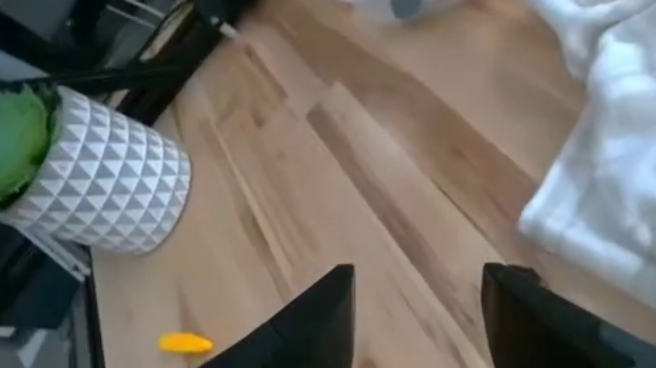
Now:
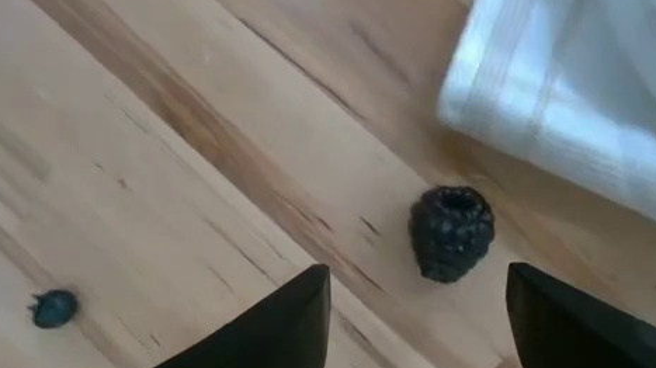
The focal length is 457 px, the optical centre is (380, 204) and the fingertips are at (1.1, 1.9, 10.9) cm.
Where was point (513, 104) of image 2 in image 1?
[552, 225]
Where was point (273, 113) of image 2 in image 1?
[438, 225]
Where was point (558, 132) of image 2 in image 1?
[573, 240]
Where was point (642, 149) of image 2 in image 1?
[614, 252]
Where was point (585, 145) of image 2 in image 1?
[585, 248]
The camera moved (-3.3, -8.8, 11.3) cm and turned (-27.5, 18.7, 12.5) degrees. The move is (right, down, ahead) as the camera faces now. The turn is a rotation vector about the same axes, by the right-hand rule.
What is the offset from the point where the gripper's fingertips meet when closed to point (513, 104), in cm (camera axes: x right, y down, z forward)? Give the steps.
In image 1: (552, 225)
Lens distortion: small
Without the rotation = (552, 225) rotated by (27.5, -18.7, -12.5) degrees = (379, -26)
Parallax in x = 379 - 513 = -134 px
Pixels from centre = 379 - 380 = -1 px
Depth = (focal length · move right - pixels from centre · move ahead) / parallax = (457 · (-3.3) - (-1) · 11.3) / (-134) = (-1508.1 - (-11.3)) / (-134) = -1496.8 / (-134) = 11.2 cm
Right of the camera = (x - centre x) · depth / focal length = (513 - 380) · 11.2 / 457 = 3.3 cm
Down from the camera = (y - centre y) · depth / focal length = (104 - 204) · 11.2 / 457 = -2.5 cm
From the fingertips = (right, down, depth) - fingertips = (3.3, -2.5, 11.2) - (1.1, 1.9, 10.9) = (2.2, -4.4, 0.3) cm
Between the fingers? no
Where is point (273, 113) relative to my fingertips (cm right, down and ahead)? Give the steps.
In image 1: (438, 225)
Lens distortion: small
Without the rotation = (438, 225) rotated by (27.5, -18.7, -12.5) degrees = (260, -7)
Parallax in y = -7 - 113 = -120 px
Pixels from centre = -7 - 204 = -211 px
Depth = (focal length · move down - pixels from centre · move ahead) / parallax = (457 · (-8.8) - (-211) · 11.3) / (-120) = (-4021.6 - (-2384.3)) / (-120) = -1637.3 / (-120) = 13.6 cm
Right of the camera = (x - centre x) · depth / focal length = (273 - 380) · 13.6 / 457 = -3.2 cm
Down from the camera = (y - centre y) · depth / focal length = (113 - 204) · 13.6 / 457 = -2.7 cm
From the fingertips = (right, down, depth) - fingertips = (-3.2, -2.7, 13.6) - (1.1, 1.9, 10.9) = (-4.3, -4.6, 2.7) cm
Between the fingers? no
